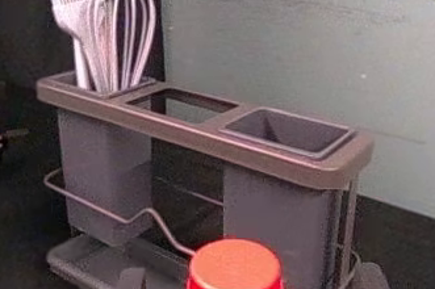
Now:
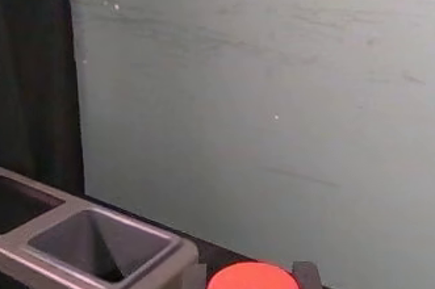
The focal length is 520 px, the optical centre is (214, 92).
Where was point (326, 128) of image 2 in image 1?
[415, 85]
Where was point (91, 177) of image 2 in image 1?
hidden
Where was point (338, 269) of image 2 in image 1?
hidden
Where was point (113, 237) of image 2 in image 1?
[287, 132]
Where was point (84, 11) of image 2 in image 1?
out of view
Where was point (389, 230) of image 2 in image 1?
out of view
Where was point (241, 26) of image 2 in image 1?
out of view
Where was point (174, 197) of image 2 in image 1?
hidden
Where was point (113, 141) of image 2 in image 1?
hidden
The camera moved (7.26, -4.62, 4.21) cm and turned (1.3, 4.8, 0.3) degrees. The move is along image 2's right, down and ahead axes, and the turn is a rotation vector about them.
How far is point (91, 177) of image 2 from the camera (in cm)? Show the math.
In image 1: hidden, so can't triangulate
Depth by eye ≈ 106.6 cm
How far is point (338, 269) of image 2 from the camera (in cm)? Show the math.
In image 1: hidden, so can't triangulate
Depth by eye ≈ 81.5 cm
